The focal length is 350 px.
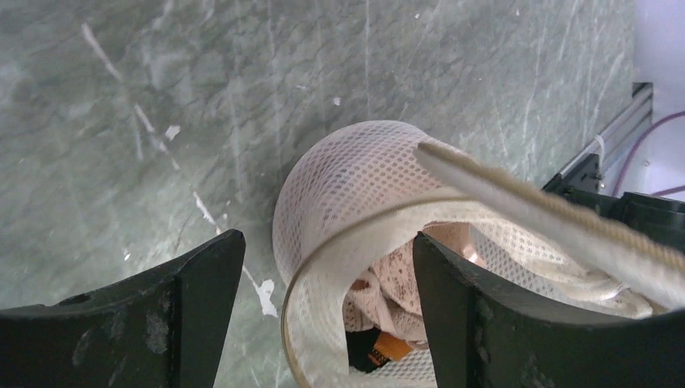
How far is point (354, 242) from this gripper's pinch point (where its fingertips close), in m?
0.013

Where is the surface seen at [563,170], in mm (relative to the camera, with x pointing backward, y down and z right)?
(-457, -34, 293)

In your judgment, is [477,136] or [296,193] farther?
[477,136]

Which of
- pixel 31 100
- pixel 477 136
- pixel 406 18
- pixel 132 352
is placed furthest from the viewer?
pixel 477 136

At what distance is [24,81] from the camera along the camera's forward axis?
0.160m

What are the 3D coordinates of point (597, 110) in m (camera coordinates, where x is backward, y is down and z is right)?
(-0.471, -0.117, 0.349)

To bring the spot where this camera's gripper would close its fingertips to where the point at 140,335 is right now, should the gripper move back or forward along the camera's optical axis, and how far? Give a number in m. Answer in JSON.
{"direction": "back", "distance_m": 0.077}

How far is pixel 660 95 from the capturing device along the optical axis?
1.805 feet

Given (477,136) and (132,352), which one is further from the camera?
(477,136)

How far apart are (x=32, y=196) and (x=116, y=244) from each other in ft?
0.147

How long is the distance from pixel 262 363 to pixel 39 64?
0.759 feet

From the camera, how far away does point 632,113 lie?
1.750 ft

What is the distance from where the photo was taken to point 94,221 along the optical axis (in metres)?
0.187

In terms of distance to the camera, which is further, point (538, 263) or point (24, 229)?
point (538, 263)

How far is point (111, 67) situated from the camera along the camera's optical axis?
0.175 metres

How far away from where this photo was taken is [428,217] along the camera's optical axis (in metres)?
0.162

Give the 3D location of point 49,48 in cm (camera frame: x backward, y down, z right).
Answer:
(-16.2, -6.9, -13.7)

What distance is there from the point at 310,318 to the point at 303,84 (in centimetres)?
15.1

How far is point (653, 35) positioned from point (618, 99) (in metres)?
0.110

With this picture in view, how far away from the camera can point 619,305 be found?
0.598ft

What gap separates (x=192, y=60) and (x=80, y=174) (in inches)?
3.32

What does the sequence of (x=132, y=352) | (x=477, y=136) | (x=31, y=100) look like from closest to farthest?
(x=132, y=352) < (x=31, y=100) < (x=477, y=136)

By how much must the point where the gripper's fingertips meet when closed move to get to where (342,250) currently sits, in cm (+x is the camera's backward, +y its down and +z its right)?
(-0.4, 0.6, 0.6)

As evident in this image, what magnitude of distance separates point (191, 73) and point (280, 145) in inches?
2.67

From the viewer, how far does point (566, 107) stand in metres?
0.426

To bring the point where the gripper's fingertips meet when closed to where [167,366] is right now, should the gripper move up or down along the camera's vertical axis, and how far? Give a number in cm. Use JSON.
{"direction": "down", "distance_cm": 2.4}

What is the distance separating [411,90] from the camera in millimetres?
285
